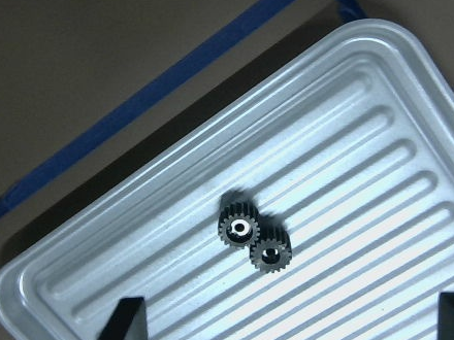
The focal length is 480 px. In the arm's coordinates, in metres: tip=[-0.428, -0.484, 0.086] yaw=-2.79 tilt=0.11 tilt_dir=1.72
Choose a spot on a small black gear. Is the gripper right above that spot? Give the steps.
Small black gear: pixel (238, 230)
Where the gripper would land: (280, 207)
Offset right in the picture ≈ -0.022 m
Offset up in the picture ≈ -0.010 m
Picture right, in the arm's axes = (cos(yaw), sin(yaw)) = (cos(-2.79), sin(-2.79)) = (-0.939, -0.344)
Picture up, in the arm's axes = (-sin(yaw), cos(yaw)) = (0.344, -0.939)
Move = offset right * picture right + offset up * picture up = -0.022 * (-0.939, -0.344) + (-0.010) * (0.344, -0.939) = (0.017, 0.017) m
Target = tip + move = (-0.428, -0.484) + (0.017, 0.017) = (-0.411, -0.467) m
Distance to move = sqrt(0.017^2 + 0.017^2) = 0.024 m
Lined up (within 0.02 m)? 0.024 >= 0.02, so no
